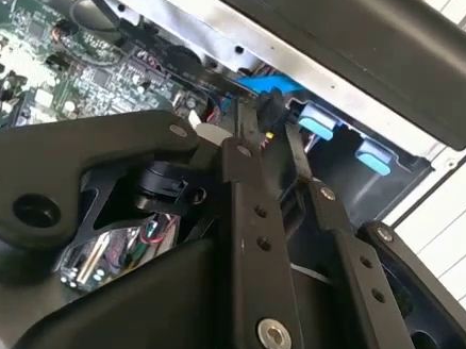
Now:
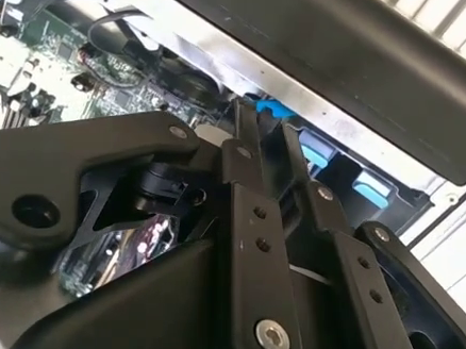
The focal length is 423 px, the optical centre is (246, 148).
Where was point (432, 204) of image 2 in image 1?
[432, 169]
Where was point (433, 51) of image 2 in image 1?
[437, 23]
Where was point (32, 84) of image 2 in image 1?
[0, 65]
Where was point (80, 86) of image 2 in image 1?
[55, 66]
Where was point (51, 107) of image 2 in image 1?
[23, 89]
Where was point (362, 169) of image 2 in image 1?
[364, 140]
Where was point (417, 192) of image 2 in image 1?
[417, 158]
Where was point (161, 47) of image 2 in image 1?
[141, 21]
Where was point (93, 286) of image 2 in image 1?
[78, 271]
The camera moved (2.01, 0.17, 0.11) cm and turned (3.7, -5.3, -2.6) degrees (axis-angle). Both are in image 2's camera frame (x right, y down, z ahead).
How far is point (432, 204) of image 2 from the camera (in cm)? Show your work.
Same point in image 1: (432, 169)
Lens distortion: small
Corrected for the turn = (432, 169) rotated by (-3.7, 5.3, 2.6) degrees = (480, 208)
Shift in x = 480 - 432 = 48 px
Pixels from centre = 480 - 246 = 234 px
Depth = (focal length · move right - pixels from centre · move ahead) / shift = (423 · 2.01 - 234 · 0.11) / 48 = (850.23 - 25.74) / 48 = 824.49 / 48 = 17.2 cm
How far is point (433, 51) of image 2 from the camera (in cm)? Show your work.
Same point in image 1: (437, 23)
Lens distortion: small
Corrected for the turn = (437, 23) rotated by (-3.7, 5.3, 2.6) degrees = (488, 57)
Shift in x = 488 - 433 = 55 px
Pixels from centre = 488 - 246 = 242 px
Depth = (focal length · move right - pixels from centre · move ahead) / shift = (423 · 2.01 - 242 · 0.11) / 55 = (850.23 - 26.62) / 55 = 823.61 / 55 = 15.0 cm
